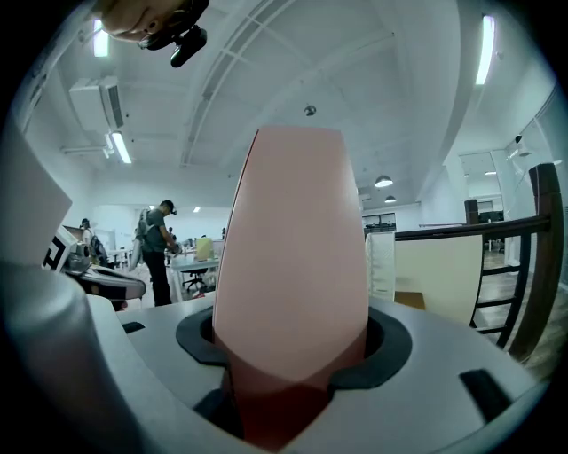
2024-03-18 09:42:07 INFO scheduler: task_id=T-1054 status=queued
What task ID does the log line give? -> The task ID is T-1054.
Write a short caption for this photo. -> A gripper's-eye view of a busy, white-walled workspace.
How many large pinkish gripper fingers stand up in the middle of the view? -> There is one.
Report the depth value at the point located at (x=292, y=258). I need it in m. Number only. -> 0.06
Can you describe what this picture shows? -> A fisheye view over a grey gripper with a large pinkish finger in the middle, looking into a bright white room with desks, ceiling lights and people in the background.
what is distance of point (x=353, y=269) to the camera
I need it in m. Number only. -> 0.06
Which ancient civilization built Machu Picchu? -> The Inca
